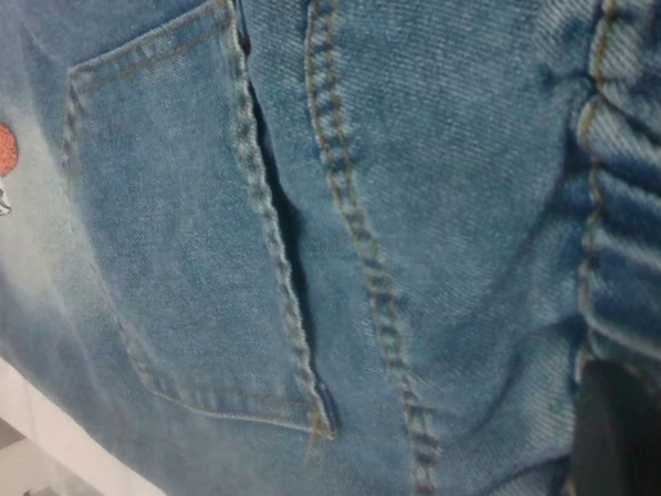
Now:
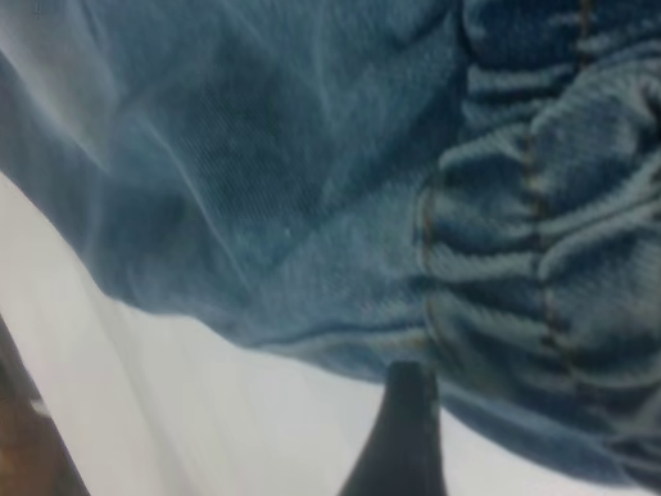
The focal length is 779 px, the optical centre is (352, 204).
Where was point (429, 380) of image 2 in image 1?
on the gripper
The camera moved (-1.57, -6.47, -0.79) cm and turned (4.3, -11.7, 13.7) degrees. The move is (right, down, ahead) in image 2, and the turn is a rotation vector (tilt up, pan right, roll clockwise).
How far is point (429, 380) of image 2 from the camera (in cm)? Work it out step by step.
Match in image 1: it moves with the camera, so can't triangulate
Depth ≈ 11.5 cm
